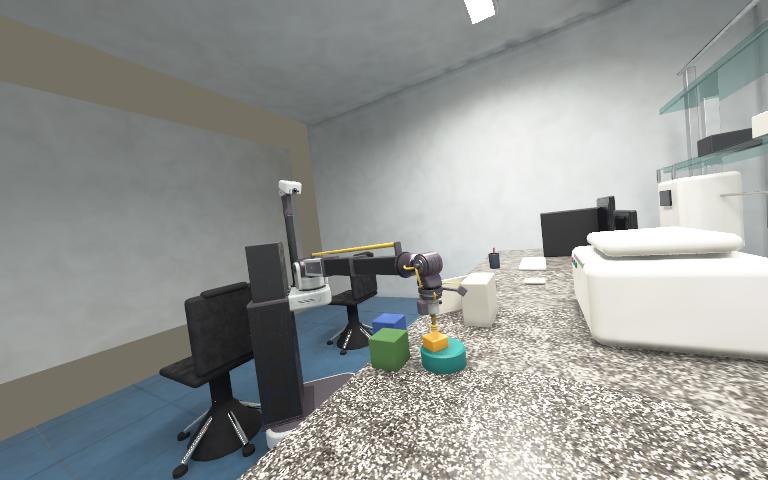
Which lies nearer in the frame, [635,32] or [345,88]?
[635,32]

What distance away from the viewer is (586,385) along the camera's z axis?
62.6 cm

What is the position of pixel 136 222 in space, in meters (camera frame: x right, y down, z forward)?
(-3.769, -0.266, 4.142)

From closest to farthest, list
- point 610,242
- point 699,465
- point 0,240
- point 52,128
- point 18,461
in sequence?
point 699,465 → point 610,242 → point 18,461 → point 0,240 → point 52,128

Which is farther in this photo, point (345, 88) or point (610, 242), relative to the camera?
point (345, 88)

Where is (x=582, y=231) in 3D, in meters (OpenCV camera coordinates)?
(1.595, -0.068, 2.186)

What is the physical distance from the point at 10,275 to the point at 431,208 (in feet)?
17.282

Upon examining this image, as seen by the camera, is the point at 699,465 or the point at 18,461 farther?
the point at 18,461

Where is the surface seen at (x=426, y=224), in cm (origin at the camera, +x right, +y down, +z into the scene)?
(68.4, -25.0, 437.9)

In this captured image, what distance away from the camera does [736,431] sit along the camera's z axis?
0.465m

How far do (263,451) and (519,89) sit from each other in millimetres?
4518

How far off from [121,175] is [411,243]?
449.7cm

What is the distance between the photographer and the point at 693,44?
9.085 feet

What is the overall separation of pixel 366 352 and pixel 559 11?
4.258 m

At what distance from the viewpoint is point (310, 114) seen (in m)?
4.872

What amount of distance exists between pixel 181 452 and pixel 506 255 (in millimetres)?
2910

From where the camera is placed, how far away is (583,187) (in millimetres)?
3328

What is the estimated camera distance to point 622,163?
123.15 inches

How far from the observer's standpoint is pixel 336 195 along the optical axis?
17.151 feet

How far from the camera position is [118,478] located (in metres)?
1.545

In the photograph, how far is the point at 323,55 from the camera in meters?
3.305

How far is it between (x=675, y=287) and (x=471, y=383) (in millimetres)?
568

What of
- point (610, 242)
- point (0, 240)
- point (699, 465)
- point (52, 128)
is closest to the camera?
point (699, 465)
